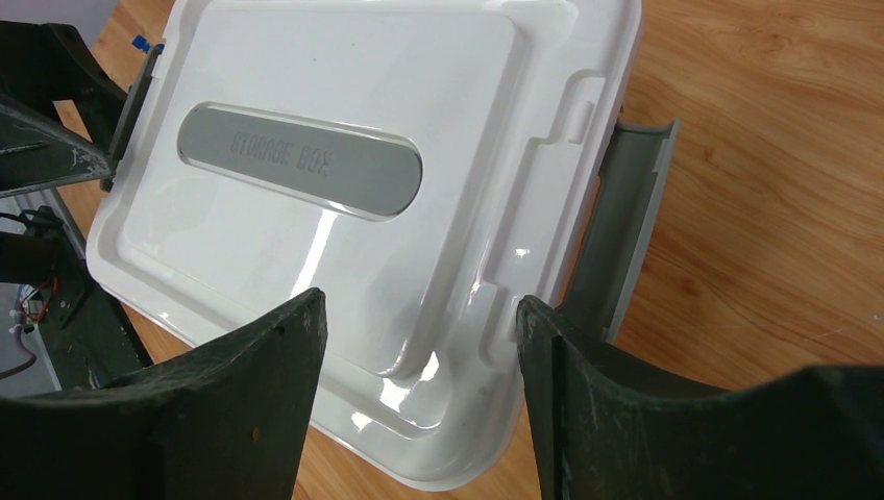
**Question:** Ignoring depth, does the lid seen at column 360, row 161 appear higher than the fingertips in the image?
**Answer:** Yes.

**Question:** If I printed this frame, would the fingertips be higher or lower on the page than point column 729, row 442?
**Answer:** Higher.

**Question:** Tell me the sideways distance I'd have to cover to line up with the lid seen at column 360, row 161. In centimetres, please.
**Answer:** Left by 2.7 cm.

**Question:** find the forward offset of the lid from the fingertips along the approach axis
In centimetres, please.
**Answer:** ~6.8 cm.

